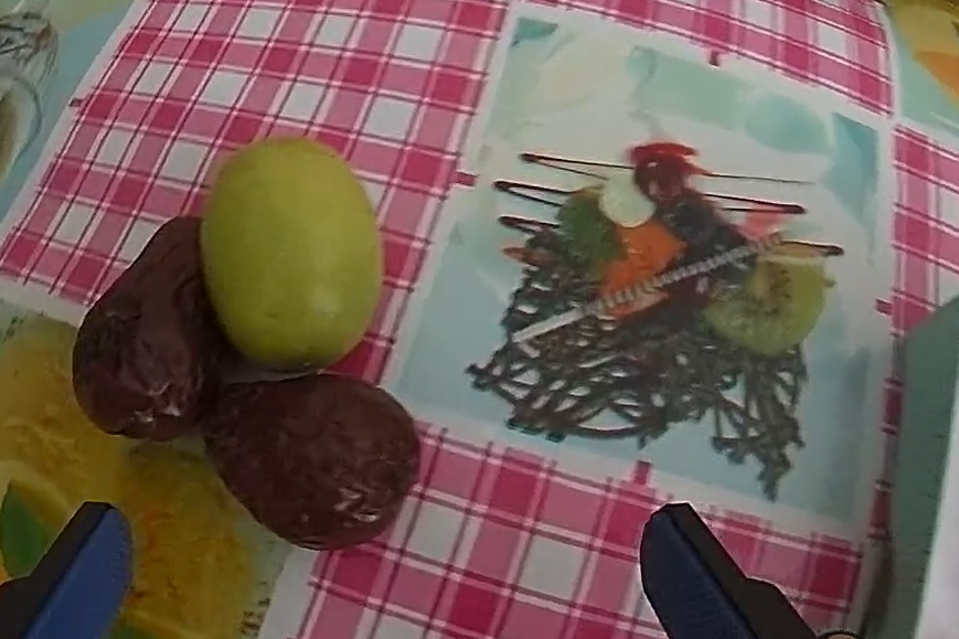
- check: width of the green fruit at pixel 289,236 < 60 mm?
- Yes.
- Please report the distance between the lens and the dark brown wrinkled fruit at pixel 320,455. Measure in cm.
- About 11.8 cm.
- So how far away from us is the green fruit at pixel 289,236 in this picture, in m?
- About 0.128 m.
